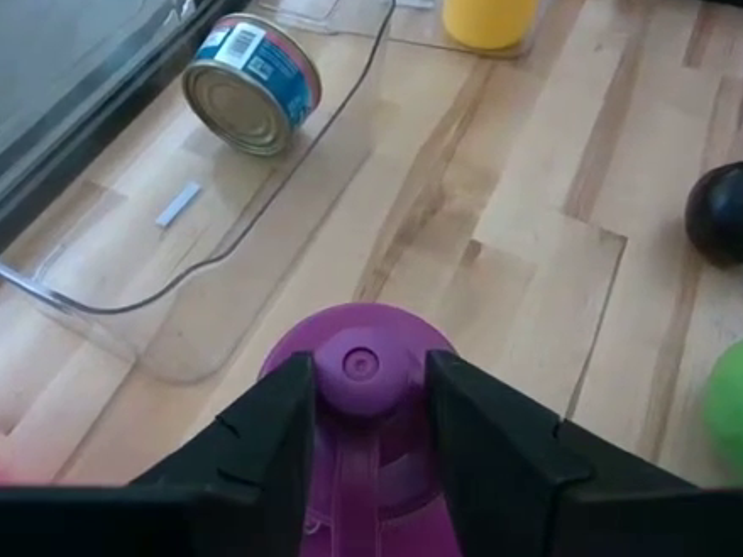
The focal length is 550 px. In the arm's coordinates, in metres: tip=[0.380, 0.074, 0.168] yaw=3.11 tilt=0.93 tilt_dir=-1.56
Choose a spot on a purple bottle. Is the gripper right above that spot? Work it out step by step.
Purple bottle: at (376, 529)
Where the gripper would land: (373, 369)
Offset right in the image ≈ -0.001 m
Offset up in the image ≈ -0.028 m
Image right, in the arm's axes = (cos(yaw), sin(yaw)) = (cos(3.11), sin(3.11)) = (-1.000, 0.032)
Image up, in the arm's axes = (-sin(yaw), cos(yaw)) = (-0.032, -1.000)
Move = offset right × image right + offset up × image up = -0.001 × (-1.000, 0.032) + (-0.028) × (-0.032, -1.000) = (0.002, 0.028) m
Goal = tip + move = (0.380, 0.074) + (0.002, 0.028) = (0.382, 0.102) m
Distance to move = √(0.002² + 0.028²) = 0.028 m
Lined up (within 0.02 m)? 0.028 ≥ 0.02, so no
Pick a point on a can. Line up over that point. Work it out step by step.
Can: at (253, 83)
Where the gripper would land: (373, 369)
Offset right in the image ≈ -0.059 m
Offset up in the image ≈ 0.229 m
Image right, in the arm's axes = (cos(yaw), sin(yaw)) = (cos(3.11), sin(3.11)) = (-1.000, 0.032)
Image up, in the arm's axes = (-sin(yaw), cos(yaw)) = (-0.032, -1.000)
Move = offset right × image right + offset up × image up = -0.059 × (-1.000, 0.032) + 0.229 × (-0.032, -1.000) = (0.052, -0.231) m
Goal = tip + move = (0.380, 0.074) + (0.052, -0.231) = (0.432, -0.157) m
Distance to move = √(0.052² + (-0.231)²) = 0.237 m
Lined up before moving (within 0.02 m)? 0.237 ≥ 0.02, so no
